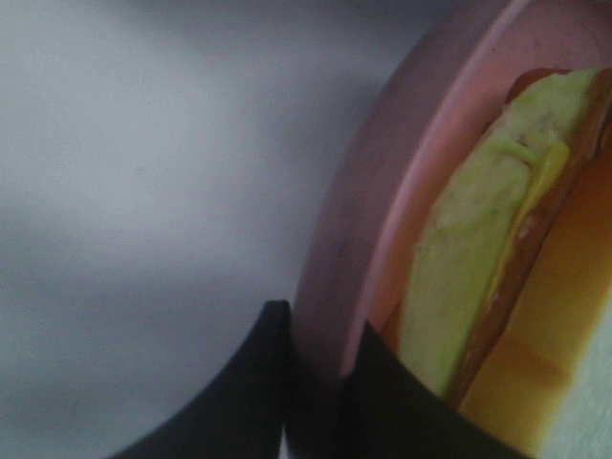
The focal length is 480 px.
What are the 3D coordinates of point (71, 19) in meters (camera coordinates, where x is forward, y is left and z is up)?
(0.192, 0.093, 0.076)

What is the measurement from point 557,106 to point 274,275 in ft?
0.549

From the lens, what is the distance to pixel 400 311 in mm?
126

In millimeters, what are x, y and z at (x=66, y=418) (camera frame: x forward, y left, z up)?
(223, 111, -96)

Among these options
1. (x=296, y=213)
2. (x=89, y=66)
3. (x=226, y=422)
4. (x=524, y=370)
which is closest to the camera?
(x=226, y=422)

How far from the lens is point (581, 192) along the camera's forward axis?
0.135 metres

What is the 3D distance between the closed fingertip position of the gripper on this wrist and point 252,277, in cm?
14.0

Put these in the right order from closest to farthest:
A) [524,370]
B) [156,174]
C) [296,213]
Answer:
1. [524,370]
2. [156,174]
3. [296,213]

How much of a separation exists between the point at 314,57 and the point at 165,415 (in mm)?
200

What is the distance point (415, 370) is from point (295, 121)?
157 mm

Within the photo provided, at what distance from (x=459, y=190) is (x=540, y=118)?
0.107 ft

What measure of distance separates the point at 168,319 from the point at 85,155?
8.8 cm

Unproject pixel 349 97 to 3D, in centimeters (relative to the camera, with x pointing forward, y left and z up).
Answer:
(26.3, -2.4, 6.3)

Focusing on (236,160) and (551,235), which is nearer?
(551,235)

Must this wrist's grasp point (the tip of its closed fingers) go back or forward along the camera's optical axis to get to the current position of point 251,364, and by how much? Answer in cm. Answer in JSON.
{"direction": "back", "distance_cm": 3.5}

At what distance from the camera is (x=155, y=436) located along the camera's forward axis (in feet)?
0.211

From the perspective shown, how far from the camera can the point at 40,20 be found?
187 millimetres

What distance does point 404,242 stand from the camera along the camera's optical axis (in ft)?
0.421

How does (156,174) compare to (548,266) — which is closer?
(548,266)

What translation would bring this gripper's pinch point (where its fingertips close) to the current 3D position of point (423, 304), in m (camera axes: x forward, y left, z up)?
(0.006, -0.031, 0.007)

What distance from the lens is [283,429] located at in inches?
3.83

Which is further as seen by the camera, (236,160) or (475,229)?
(236,160)

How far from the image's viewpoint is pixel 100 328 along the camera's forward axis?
8.73 inches

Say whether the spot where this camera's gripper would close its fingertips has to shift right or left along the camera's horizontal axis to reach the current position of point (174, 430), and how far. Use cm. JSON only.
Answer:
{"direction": "left", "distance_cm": 1.8}

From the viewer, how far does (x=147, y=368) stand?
0.238 m

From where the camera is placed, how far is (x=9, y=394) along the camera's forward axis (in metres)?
0.208

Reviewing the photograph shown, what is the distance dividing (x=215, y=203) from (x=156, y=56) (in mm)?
72
